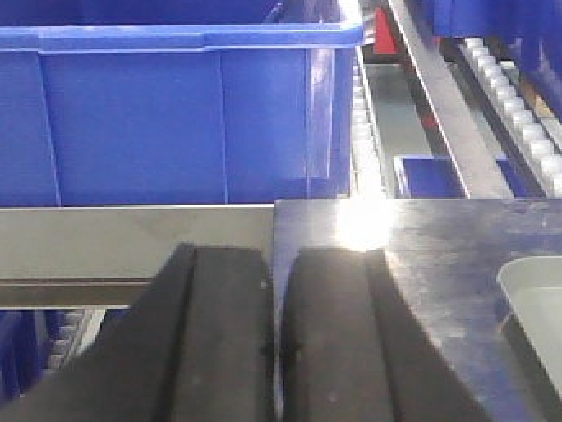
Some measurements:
- The blue bins @ (145, 68): less than 400 millimetres from camera? Yes or no?
- No
- Quick check: how far is the blue bins @ (145, 68) from the surface at (298, 140)?
- 129 millimetres
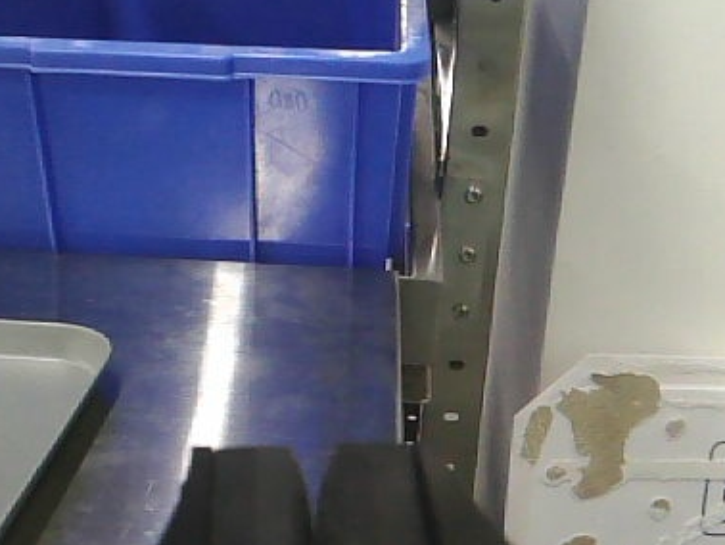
- The surface at (332, 386): less than 200 millimetres from camera? Yes or no?
- No
- Quick check: how far is the surface at (292, 355) from the surface at (286, 16)?
- 552 millimetres
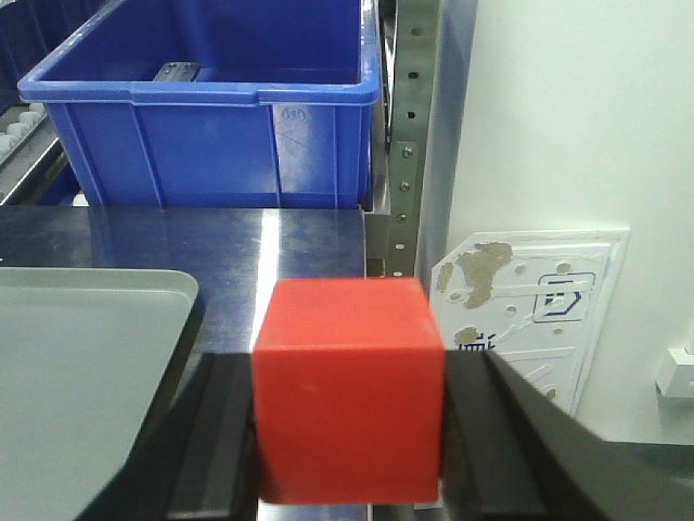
- The red block @ (349, 358): less than 130 millimetres from camera? Yes or no?
- Yes
- Quick check: how far is the red block @ (349, 358) from the shelf @ (409, 119)?
- 616 millimetres
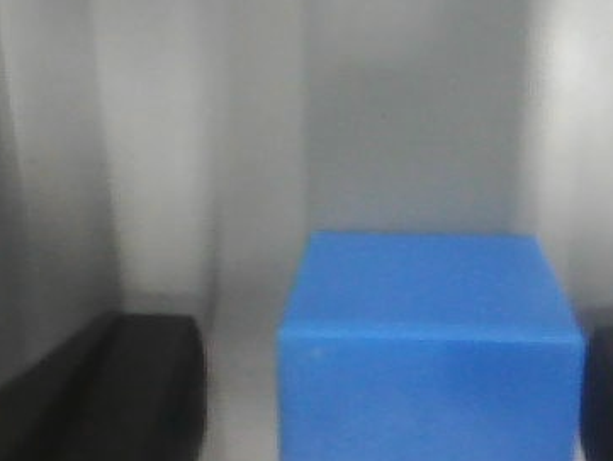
- The blue block @ (430, 410): less than 230 millimetres from camera? Yes or no?
- Yes
- Quick check: how far is the surface at (557, 259) from the blue block @ (430, 410)?
- 38 millimetres
